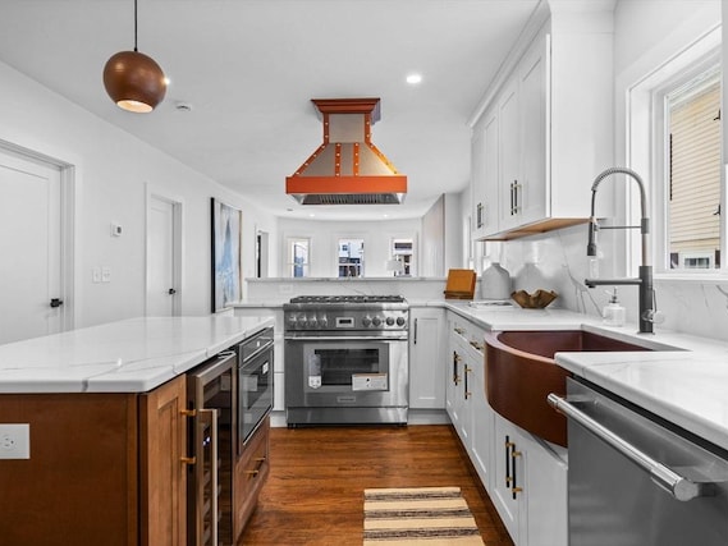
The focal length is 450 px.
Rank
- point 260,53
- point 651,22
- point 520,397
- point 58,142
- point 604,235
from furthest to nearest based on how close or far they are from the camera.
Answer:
point 58,142 > point 260,53 > point 604,235 > point 651,22 > point 520,397

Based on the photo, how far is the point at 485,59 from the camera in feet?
8.73

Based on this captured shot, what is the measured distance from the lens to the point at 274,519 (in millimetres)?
2081

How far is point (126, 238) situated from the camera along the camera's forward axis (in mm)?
4112

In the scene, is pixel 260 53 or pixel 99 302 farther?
pixel 99 302

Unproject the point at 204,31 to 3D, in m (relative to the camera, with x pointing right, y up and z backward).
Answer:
(-0.85, 1.29, -2.41)

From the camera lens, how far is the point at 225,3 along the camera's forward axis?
2.16 meters

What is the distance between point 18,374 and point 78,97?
2.98m

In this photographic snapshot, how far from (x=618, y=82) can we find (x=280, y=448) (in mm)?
2842

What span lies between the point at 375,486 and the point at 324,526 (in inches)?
17.1

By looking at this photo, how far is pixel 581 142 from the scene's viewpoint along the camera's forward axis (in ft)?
7.08

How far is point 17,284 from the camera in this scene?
118 inches

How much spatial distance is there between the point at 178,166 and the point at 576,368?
5.09 meters

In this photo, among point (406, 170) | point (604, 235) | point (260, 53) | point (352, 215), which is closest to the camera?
point (604, 235)

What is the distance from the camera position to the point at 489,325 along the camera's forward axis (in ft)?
6.52

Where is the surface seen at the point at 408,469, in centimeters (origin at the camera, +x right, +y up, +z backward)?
(26, -114, -258)

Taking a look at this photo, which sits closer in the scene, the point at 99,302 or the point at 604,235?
the point at 604,235

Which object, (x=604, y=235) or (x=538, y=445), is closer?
(x=538, y=445)

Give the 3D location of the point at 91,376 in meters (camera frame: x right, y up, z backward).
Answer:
(-0.64, -0.24, -1.07)

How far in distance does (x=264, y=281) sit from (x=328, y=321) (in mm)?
1060

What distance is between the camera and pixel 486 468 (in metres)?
2.08

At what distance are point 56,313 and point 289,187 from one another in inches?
76.1

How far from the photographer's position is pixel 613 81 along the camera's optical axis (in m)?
2.14
